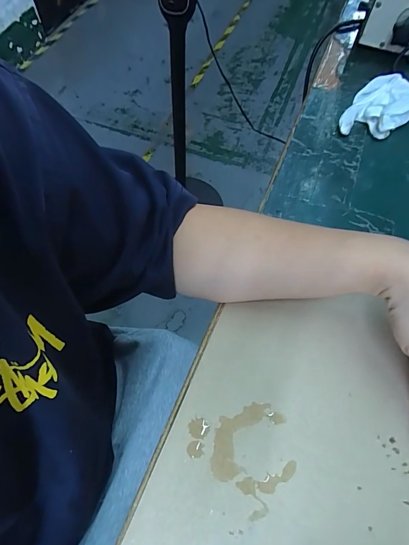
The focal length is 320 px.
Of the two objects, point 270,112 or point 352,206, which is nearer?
point 352,206

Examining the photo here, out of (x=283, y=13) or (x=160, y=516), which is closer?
(x=160, y=516)

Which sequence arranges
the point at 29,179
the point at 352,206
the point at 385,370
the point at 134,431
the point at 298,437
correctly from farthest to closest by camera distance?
the point at 134,431 > the point at 352,206 > the point at 385,370 > the point at 298,437 > the point at 29,179

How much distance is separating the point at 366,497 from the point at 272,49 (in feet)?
7.165

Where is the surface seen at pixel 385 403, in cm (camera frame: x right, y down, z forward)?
(15.4, 11.3, 26.8)

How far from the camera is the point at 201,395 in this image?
26.3 cm

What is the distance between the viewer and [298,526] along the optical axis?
21.6 cm

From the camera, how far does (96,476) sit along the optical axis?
0.296m

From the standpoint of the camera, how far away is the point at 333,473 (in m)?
0.236

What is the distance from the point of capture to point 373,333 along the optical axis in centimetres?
29.7

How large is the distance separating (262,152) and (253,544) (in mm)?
1497

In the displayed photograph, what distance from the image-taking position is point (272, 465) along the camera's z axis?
0.238 m

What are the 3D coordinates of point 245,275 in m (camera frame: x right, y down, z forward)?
(0.034, 0.004, 0.280)

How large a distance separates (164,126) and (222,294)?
149.8cm

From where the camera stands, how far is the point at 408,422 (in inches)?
10.23

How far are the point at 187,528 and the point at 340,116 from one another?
491 millimetres

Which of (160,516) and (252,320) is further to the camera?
(252,320)

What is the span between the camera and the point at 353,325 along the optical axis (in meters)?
0.299

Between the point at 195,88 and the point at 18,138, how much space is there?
1712 millimetres

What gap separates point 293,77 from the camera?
1784 millimetres

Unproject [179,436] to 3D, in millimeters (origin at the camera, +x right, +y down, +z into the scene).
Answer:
(-21, 132, 245)

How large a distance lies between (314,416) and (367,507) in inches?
2.84

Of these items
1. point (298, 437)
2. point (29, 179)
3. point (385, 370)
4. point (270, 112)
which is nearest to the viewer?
point (29, 179)
